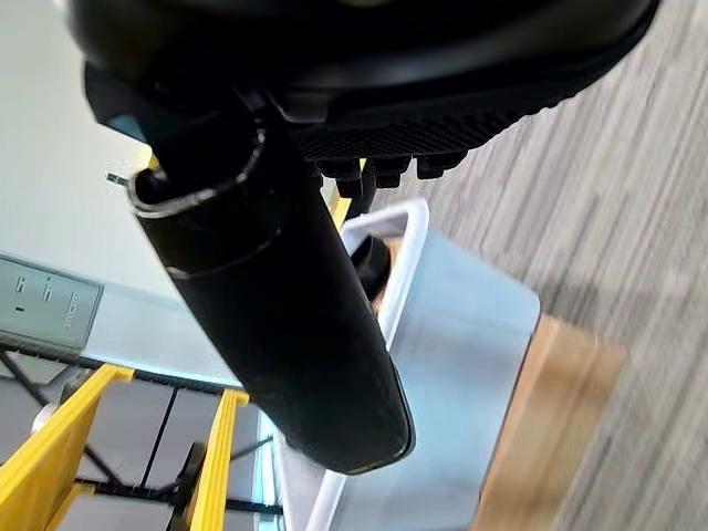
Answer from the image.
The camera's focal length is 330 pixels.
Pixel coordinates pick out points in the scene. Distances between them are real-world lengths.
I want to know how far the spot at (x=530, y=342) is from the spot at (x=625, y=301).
243 millimeters

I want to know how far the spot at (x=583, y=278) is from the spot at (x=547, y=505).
456 millimeters

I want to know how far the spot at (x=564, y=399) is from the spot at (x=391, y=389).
612 millimeters

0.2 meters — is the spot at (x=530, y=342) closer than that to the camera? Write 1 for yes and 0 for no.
0

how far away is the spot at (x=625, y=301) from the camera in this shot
641 millimeters

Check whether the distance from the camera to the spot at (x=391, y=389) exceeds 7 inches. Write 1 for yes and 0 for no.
0

